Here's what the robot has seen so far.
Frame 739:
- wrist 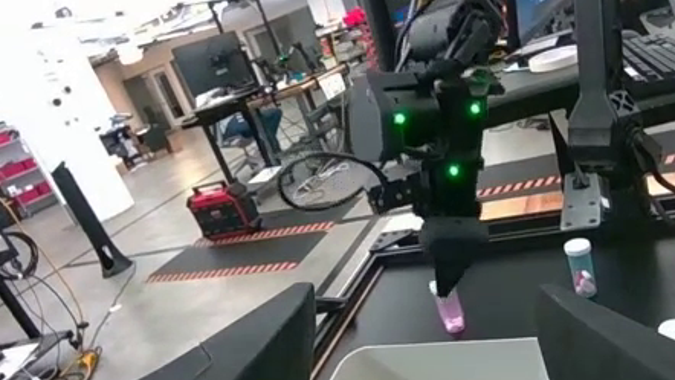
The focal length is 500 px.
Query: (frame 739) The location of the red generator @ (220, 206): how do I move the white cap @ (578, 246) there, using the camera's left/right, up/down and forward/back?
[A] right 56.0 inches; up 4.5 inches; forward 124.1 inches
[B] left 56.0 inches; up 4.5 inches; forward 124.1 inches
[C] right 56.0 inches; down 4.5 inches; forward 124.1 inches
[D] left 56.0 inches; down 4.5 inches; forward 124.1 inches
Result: [B]
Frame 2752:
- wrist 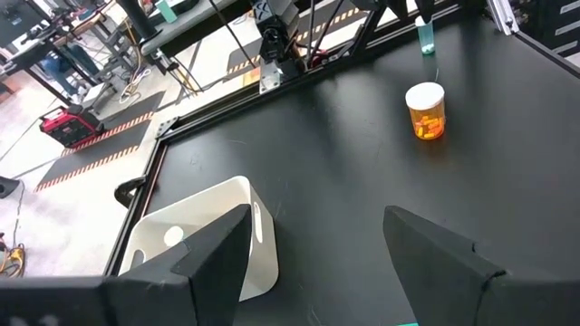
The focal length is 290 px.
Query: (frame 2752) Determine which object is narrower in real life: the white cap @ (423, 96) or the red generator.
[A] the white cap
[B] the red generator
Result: [A]
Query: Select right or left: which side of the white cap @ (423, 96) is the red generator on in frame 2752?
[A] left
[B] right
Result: [A]
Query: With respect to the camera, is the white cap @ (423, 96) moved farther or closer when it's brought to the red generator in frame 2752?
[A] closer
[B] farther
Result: [B]
